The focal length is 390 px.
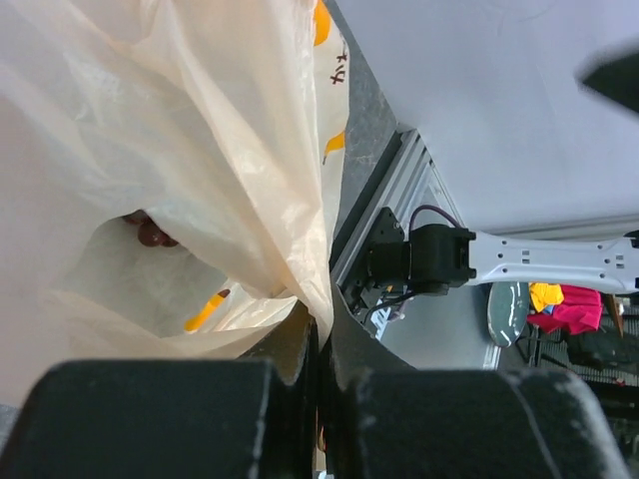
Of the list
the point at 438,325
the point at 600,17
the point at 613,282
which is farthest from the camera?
the point at 438,325

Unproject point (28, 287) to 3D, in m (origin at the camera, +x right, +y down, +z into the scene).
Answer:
(-0.208, 0.033, 0.271)

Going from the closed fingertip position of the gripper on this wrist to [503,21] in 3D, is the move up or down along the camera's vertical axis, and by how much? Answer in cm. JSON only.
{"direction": "up", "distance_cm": 33.0}

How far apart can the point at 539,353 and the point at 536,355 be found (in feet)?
0.10

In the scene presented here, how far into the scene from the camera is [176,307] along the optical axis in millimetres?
352

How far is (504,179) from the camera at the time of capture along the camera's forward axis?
74.6 cm

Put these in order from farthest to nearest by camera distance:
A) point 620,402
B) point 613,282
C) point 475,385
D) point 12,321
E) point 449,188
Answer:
point 620,402 > point 449,188 > point 613,282 > point 12,321 > point 475,385

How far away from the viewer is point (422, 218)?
28.96 inches

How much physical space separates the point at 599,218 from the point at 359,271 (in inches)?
20.03

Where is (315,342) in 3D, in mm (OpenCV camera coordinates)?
(-2, 24, 94)

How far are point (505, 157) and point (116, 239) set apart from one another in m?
0.65

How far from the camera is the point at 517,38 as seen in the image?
1.828 feet

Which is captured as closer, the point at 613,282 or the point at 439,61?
the point at 613,282

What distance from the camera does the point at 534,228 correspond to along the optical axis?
0.81m

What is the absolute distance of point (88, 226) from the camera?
0.30 m

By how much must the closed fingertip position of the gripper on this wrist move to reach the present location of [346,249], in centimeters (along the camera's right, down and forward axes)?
(3.2, -0.6, 39.7)

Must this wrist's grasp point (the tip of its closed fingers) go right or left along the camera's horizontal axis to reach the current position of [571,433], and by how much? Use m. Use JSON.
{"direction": "right", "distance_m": 0.021}

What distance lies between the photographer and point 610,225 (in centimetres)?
71.5

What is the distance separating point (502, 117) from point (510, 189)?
0.536ft

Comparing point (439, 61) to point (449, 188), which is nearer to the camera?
point (439, 61)

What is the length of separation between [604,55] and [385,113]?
0.31 metres

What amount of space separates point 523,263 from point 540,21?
13.45 inches

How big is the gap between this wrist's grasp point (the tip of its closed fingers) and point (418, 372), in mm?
116

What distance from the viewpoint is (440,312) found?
0.75 meters

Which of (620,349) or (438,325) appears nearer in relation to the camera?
(438,325)

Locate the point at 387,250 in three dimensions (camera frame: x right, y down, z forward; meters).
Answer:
(0.086, 0.014, 0.537)

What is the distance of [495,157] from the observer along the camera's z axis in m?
0.72
